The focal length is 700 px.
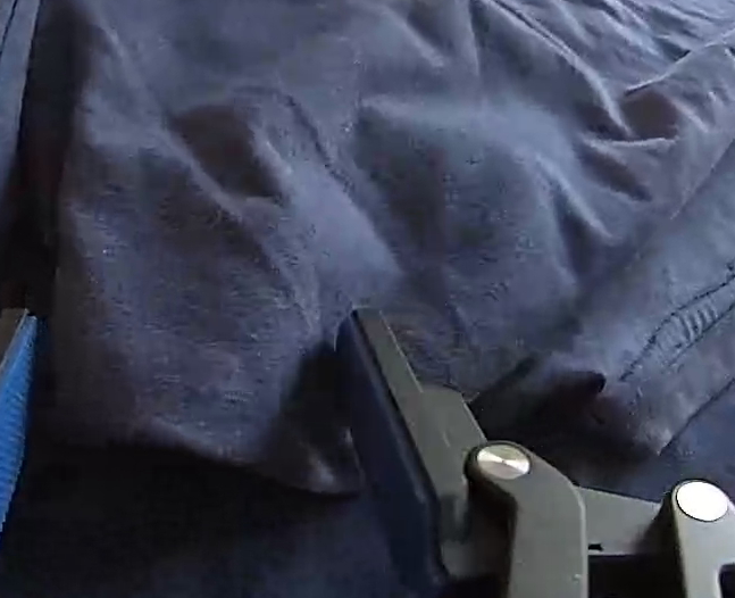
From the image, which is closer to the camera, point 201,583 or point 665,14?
point 201,583

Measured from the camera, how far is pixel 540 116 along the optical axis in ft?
0.596

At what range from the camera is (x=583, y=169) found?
0.571 feet

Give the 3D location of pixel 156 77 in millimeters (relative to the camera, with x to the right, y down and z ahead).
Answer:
(-46, -48, 144)

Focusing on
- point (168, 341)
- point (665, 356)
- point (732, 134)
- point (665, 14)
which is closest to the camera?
point (168, 341)

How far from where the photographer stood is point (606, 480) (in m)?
0.153

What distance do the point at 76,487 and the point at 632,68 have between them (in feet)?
0.692

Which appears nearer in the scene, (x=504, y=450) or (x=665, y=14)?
(x=504, y=450)

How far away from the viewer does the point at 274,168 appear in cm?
13.2

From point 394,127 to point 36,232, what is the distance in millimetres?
81

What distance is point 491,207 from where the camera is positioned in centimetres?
15.3

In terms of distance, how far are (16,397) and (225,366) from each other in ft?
0.109

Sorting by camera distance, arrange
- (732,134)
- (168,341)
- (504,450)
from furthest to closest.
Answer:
(732,134)
(168,341)
(504,450)

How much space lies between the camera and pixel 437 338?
13.8 centimetres

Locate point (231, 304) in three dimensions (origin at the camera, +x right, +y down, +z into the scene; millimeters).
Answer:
(-23, 1, 117)

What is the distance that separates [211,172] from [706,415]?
0.141m

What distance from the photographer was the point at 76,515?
0.115 metres

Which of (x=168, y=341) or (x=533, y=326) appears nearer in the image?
(x=168, y=341)

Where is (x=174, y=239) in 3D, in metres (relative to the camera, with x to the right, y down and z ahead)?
(-0.033, -0.010, 0.119)

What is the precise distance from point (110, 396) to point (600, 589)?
0.075 meters

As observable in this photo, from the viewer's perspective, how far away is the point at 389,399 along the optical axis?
0.097m

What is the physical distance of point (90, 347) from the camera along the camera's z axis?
10.4cm
